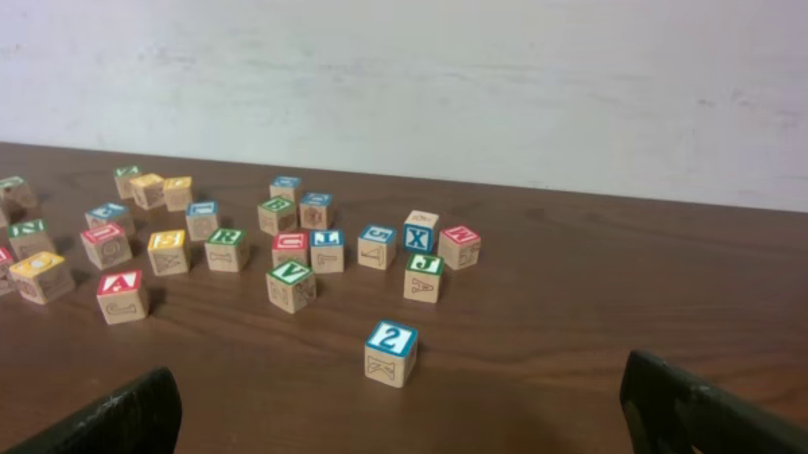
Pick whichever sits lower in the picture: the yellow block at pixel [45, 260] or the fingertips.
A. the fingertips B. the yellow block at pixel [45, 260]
A
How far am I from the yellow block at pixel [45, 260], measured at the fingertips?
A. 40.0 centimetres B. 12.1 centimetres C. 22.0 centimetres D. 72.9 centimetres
A
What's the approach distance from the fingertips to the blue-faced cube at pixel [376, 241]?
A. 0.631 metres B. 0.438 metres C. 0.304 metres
C
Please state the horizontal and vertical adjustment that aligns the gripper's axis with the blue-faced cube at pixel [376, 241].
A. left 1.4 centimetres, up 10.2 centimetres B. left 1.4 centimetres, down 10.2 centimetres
B
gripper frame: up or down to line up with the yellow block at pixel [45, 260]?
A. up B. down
B
